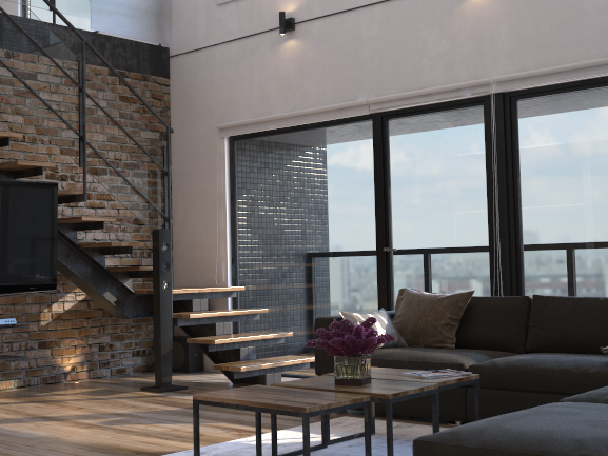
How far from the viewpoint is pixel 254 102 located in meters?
7.87

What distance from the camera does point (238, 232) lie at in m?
8.05

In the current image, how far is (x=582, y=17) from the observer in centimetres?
602

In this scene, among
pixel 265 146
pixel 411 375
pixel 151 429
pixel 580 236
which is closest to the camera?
pixel 411 375

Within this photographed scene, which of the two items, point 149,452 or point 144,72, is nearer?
point 149,452

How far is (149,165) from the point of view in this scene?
7.07 m

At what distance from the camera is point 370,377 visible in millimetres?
4303

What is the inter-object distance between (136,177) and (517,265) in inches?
112

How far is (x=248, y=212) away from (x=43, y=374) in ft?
7.04

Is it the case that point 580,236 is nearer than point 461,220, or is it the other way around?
point 580,236

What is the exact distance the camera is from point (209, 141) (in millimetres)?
8211

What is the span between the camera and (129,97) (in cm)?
818

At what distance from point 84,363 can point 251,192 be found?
6.56 feet

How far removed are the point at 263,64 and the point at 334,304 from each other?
2.10m

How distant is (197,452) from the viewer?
13.1 ft

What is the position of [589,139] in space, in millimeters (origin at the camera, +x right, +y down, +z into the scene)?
(1826, -569, 6069)

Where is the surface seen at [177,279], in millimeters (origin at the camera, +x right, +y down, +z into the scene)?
(-1150, 468, 8448)

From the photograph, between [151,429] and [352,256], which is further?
[352,256]

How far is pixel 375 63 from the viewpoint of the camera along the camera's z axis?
7060 millimetres

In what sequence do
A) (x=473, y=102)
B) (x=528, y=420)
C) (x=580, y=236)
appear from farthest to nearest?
1. (x=473, y=102)
2. (x=580, y=236)
3. (x=528, y=420)

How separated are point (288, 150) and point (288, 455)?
3743 millimetres

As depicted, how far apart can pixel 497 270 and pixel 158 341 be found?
2.52 m

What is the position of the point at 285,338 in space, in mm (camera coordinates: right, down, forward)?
(-159, 907, 7691)
